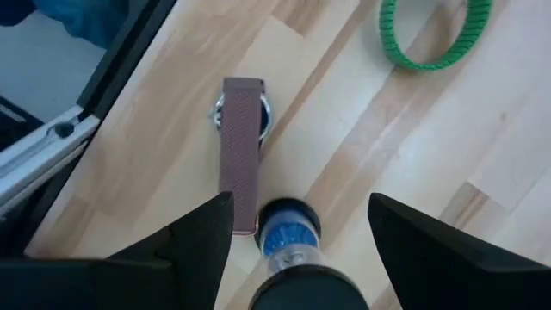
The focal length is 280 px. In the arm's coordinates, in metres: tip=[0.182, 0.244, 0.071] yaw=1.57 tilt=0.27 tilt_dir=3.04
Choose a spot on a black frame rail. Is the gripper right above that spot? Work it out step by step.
Black frame rail: at (112, 86)
Where the gripper would land: (287, 171)
Gap right in the picture ≈ -0.116 m
Gap up in the picture ≈ 0.056 m
Picture right, in the arm's axes = (cos(yaw), sin(yaw)) = (cos(1.57), sin(1.57)) = (0.001, 1.000)
Picture up, in the arm's axes = (-sin(yaw), cos(yaw)) = (-1.000, 0.001)
Move = gap right × picture right + gap up × picture up = -0.116 × (0.001, 1.000) + 0.056 × (-1.000, 0.001) = (-0.056, -0.116) m
Target = tip + move = (0.182, 0.244) + (-0.056, -0.116) = (0.126, 0.128) m
Distance to move = √((-0.056)² + (-0.116)²) = 0.129 m
Lined up (within 0.02 m)? 0.129 ≥ 0.02, so no
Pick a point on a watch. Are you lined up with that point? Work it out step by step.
Watch: at (241, 147)
Where the gripper would land: (287, 171)
Gap right in the picture ≈ -0.029 m
Gap up in the picture ≈ 0.017 m
Picture right, in the arm's axes = (cos(yaw), sin(yaw)) = (cos(1.57), sin(1.57)) = (0.001, 1.000)
Picture up, in the arm's axes = (-sin(yaw), cos(yaw)) = (-1.000, 0.001)
Move = gap right × picture right + gap up × picture up = -0.029 × (0.001, 1.000) + 0.017 × (-1.000, 0.001) = (-0.017, -0.029) m
Target = tip + move = (0.182, 0.244) + (-0.017, -0.029) = (0.165, 0.215) m
Distance to move = √((-0.017)² + (-0.029)²) = 0.034 m
Lined up (within 0.02 m)? 0.034 ≥ 0.02, so no
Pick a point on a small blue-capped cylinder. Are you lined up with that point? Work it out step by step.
Small blue-capped cylinder: at (288, 232)
Where the gripper would land: (287, 171)
Gap right in the picture ≈ -0.002 m
Gap up in the picture ≈ -0.027 m
Picture right, in the arm's axes = (cos(yaw), sin(yaw)) = (cos(1.57), sin(1.57)) = (0.001, 1.000)
Picture up, in the arm's axes = (-sin(yaw), cos(yaw)) = (-1.000, 0.001)
Move = gap right × picture right + gap up × picture up = -0.002 × (0.001, 1.000) + (-0.027) × (-1.000, 0.001) = (0.027, -0.002) m
Target = tip + move = (0.182, 0.244) + (0.027, -0.002) = (0.209, 0.242) m
Distance to move = √(0.027² + (-0.002)²) = 0.027 m
Lined up (within 0.02 m)? 0.027 ≥ 0.02, so no
